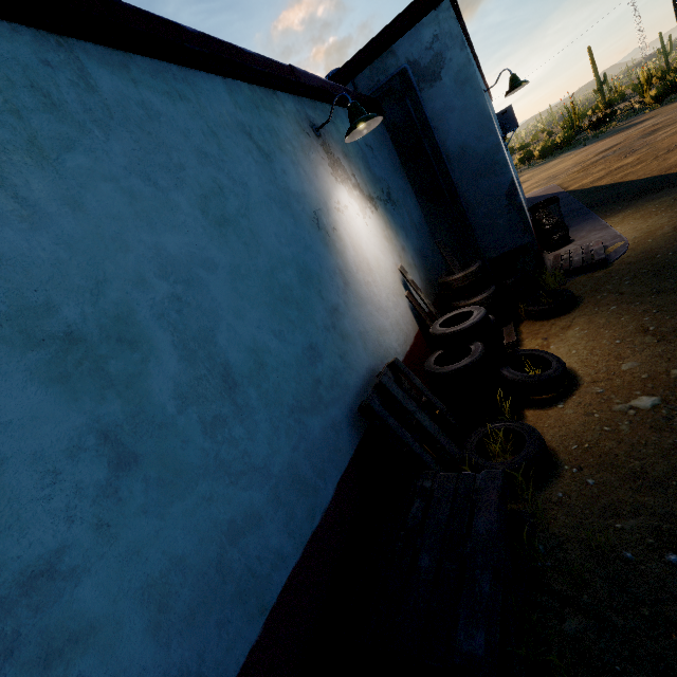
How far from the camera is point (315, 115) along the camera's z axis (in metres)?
4.03

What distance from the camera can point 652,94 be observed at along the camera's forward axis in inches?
1072

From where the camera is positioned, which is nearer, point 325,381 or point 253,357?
point 253,357

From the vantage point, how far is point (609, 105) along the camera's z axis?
57938 mm

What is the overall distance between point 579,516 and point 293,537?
1.93m

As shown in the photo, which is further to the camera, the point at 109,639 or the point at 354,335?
the point at 354,335

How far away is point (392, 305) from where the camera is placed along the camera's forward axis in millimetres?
4258

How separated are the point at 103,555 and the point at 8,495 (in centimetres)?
41

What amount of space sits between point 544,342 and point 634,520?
2712mm

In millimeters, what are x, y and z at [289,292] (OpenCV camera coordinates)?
(-394, -369, 2713)

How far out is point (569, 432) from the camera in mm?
2986

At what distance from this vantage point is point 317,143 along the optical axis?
3.87 metres

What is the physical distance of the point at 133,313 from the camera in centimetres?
170

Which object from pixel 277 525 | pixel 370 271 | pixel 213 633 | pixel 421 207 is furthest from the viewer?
pixel 421 207

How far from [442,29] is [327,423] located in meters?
6.41

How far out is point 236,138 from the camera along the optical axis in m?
2.73

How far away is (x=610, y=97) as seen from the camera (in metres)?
58.2

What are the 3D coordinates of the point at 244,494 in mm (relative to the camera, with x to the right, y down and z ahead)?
(-526, 877, 1903)

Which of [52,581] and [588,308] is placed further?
[588,308]

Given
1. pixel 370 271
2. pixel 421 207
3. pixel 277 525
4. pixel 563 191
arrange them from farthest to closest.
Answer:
pixel 563 191 > pixel 421 207 > pixel 370 271 > pixel 277 525

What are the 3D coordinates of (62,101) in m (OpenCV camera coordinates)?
(-1.40, -1.21, 1.72)

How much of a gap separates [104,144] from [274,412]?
180 centimetres

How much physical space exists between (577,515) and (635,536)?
1.04ft
